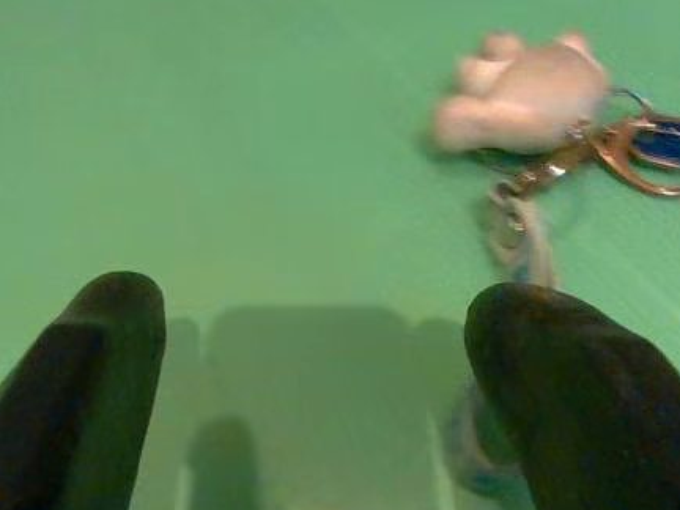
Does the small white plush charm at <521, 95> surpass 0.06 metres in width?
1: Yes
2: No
2
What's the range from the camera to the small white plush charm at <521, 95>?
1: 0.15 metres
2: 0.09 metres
1
